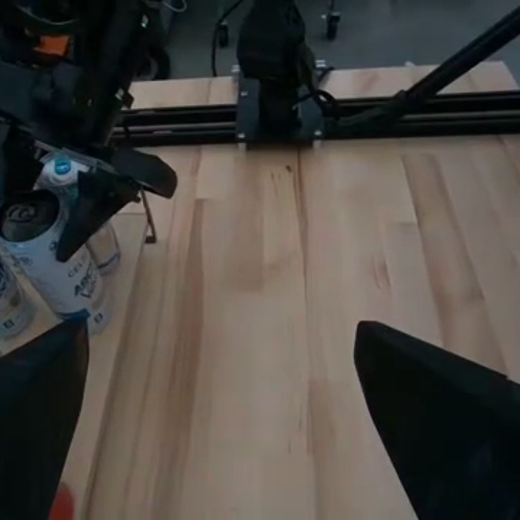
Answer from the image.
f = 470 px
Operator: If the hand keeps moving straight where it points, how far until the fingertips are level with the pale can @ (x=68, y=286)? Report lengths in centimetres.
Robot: Approx. 27.6 cm.
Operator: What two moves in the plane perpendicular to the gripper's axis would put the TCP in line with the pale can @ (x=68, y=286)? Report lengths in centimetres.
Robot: 11.8 cm to the left, then 10.0 cm down.
